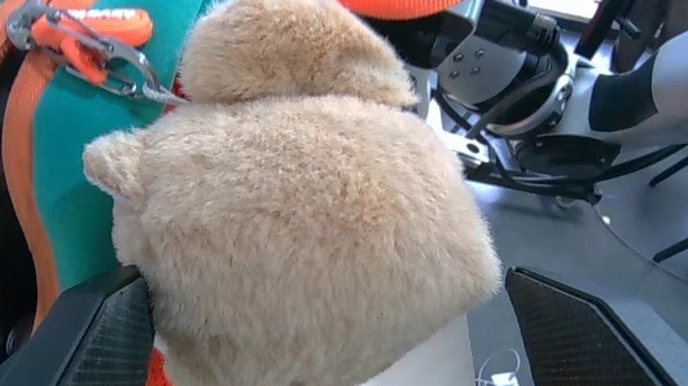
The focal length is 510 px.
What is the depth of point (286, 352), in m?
0.09
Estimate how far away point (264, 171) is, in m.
0.09
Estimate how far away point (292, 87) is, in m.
0.10
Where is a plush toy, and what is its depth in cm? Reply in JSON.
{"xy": [298, 222], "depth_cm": 8.7}
